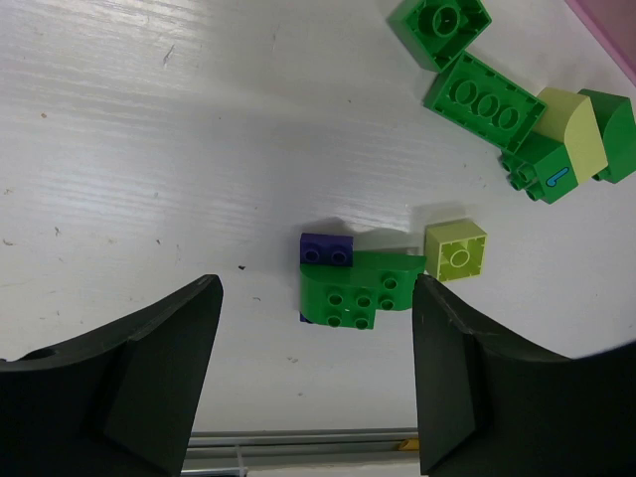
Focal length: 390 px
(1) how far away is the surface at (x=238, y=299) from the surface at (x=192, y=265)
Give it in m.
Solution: 0.038
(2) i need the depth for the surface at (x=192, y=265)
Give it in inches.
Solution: 9.3
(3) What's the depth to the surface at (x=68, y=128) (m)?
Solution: 0.185
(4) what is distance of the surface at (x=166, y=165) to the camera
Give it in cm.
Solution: 20.3
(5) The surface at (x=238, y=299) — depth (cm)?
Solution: 25.4
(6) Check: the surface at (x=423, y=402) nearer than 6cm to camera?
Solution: No.
